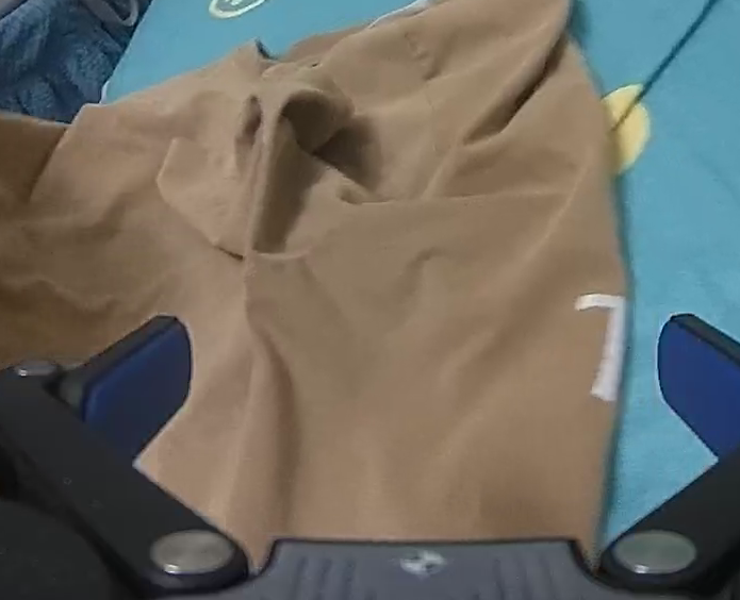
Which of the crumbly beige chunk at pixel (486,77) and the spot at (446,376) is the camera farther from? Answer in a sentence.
I can't find the crumbly beige chunk in this picture.

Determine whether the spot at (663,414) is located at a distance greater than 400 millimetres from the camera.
no

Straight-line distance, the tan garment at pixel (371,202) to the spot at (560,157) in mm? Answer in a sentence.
I get 82 millimetres.

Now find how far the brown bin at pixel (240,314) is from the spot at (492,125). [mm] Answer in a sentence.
I can't see the brown bin here.

